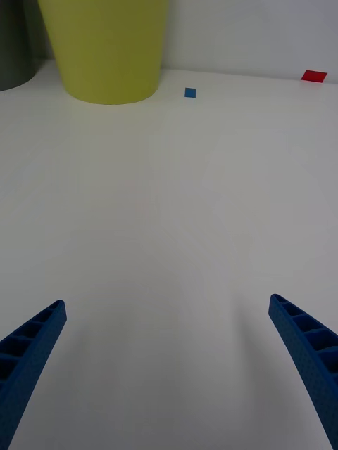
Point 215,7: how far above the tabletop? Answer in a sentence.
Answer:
Its height is 10.2 cm.
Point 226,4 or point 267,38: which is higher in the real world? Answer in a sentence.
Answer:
It's point 226,4.
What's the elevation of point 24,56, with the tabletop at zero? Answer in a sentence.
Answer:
Its height is 3.6 cm.
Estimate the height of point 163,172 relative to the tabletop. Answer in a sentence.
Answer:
It's 0.0 cm up.
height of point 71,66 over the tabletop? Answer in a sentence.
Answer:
Its height is 4.8 cm.
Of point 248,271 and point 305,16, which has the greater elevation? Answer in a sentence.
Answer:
Point 305,16 is higher.
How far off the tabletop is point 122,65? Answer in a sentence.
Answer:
It's 5.6 cm up.
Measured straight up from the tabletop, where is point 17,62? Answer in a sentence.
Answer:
Its height is 3.2 cm.
